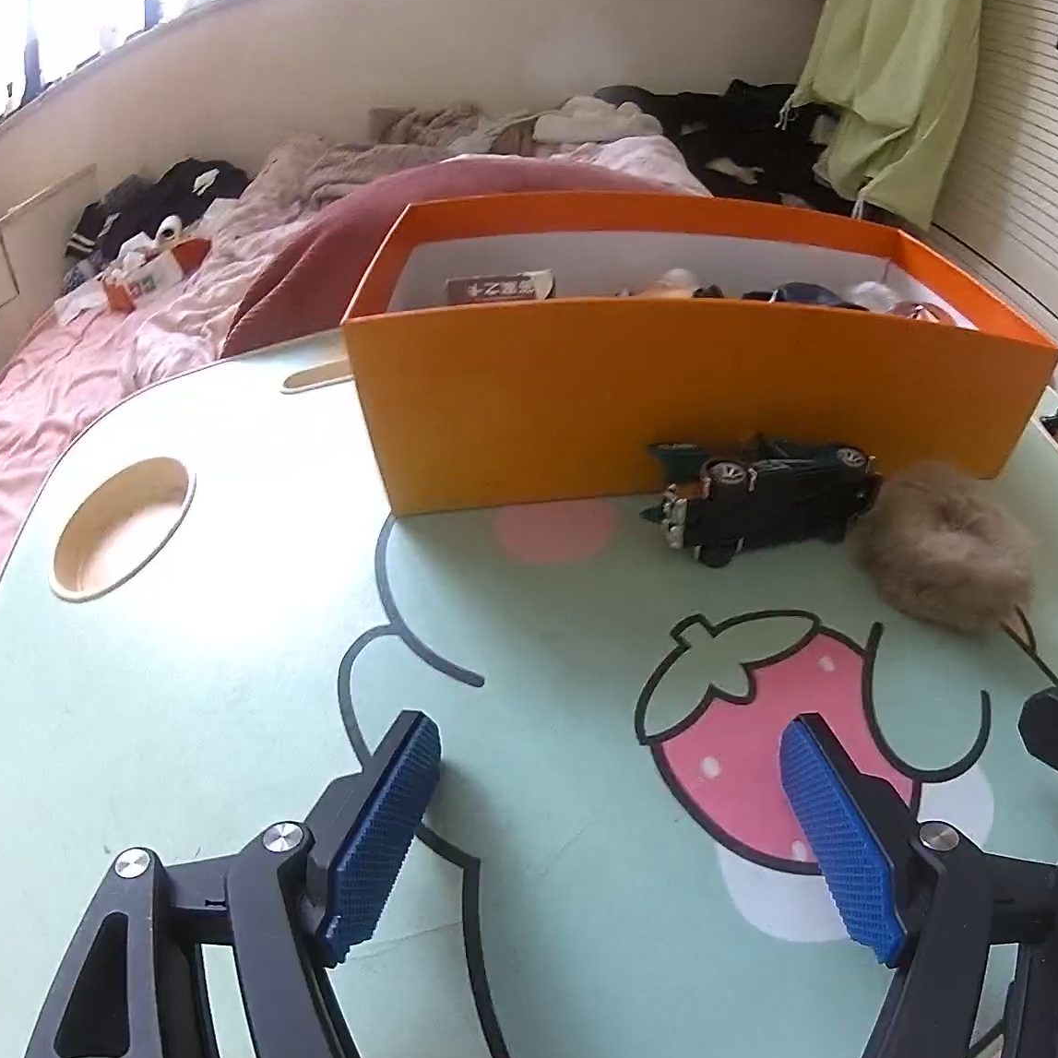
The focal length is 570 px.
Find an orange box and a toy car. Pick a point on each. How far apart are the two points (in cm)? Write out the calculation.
Orange box: pixel (494, 404), depth ≈ 14.1 cm
Toy car: pixel (786, 492), depth ≈ 14.8 cm
Gap in the image plane ≈ 8.1 cm
Depth gap = 14.8 - 14.1 = 0.7 cm
Straight-line distance = √(gap in the image plane² + depth gap²) = √(8.1² + 0.7²) = 8.1 cm
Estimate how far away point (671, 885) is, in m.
0.105
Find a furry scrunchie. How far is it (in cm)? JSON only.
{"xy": [945, 553], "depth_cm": 13.3}
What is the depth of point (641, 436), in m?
0.157
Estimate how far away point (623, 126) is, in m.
0.783
